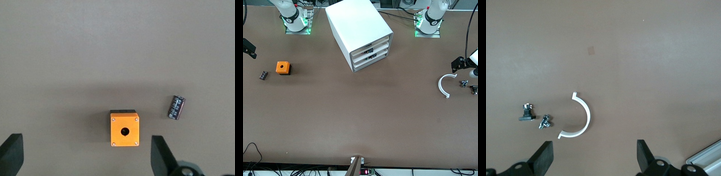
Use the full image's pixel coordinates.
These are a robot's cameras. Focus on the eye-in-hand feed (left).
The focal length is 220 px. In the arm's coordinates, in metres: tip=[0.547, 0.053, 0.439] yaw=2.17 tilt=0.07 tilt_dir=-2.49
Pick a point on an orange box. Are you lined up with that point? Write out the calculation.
Orange box: pixel (125, 128)
Spot straight below the gripper: (99, 75)
Offset right in the picture ≈ 0.067 m
Offset up in the picture ≈ -0.134 m
Picture right, in the arm's axes = (cos(yaw), sin(yaw)) = (cos(2.17), sin(2.17)) = (-0.564, 0.826)
Picture up, in the arm's axes = (-sin(yaw), cos(yaw)) = (-0.826, -0.564)
Move = offset right × picture right + offset up × picture up = 0.067 × (-0.564, 0.826) + (-0.134) × (-0.826, -0.564) = (0.073, 0.131) m
Goal = tip + move = (0.547, 0.053) + (0.073, 0.131) = (0.620, 0.184) m
Distance to move = √(0.073² + 0.131²) = 0.150 m
Lined up (within 0.02 m)? 0.150 ≥ 0.02, so no
